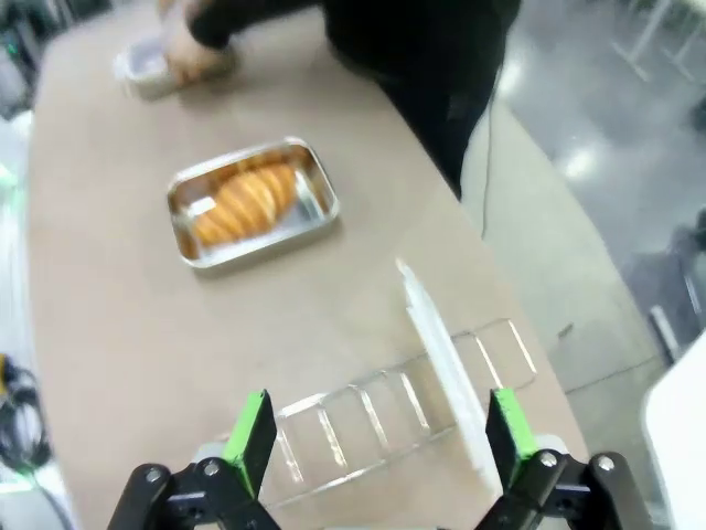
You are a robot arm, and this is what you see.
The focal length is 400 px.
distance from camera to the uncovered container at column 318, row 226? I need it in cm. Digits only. 44.2
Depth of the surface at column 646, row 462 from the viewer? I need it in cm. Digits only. 119.9
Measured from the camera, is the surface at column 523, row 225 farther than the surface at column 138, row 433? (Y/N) Y
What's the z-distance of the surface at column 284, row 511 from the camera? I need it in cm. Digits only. 35.6
